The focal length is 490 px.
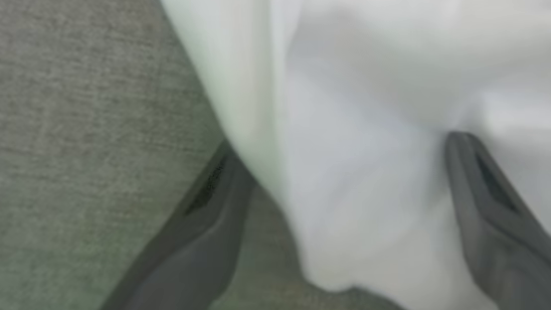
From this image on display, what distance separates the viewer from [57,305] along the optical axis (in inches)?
3.94

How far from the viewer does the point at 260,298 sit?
10.6 cm

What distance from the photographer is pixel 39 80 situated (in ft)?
0.33

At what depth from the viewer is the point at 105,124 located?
10.1cm

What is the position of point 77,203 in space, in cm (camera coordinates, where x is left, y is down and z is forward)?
(3.8, 0.9, 10.1)

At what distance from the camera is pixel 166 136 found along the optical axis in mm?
102

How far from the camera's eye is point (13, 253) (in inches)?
3.93

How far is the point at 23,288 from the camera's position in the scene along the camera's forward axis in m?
0.10

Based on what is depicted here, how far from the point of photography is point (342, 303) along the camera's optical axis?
10.7cm

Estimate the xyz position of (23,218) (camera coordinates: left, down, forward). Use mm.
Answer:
(48, 12, 100)

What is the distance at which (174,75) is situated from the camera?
0.334ft
